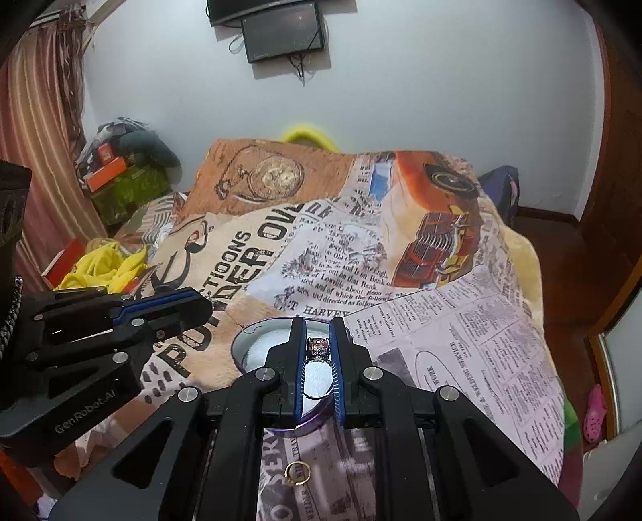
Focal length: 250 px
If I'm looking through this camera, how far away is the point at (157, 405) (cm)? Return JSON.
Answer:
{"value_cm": 16.1}
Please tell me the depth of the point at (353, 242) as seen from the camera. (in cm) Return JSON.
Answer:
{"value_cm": 30.7}
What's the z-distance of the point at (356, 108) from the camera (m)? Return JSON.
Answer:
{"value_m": 1.065}
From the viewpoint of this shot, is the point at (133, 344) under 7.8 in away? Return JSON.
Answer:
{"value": true}
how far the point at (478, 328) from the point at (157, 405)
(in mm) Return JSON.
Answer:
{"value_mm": 303}
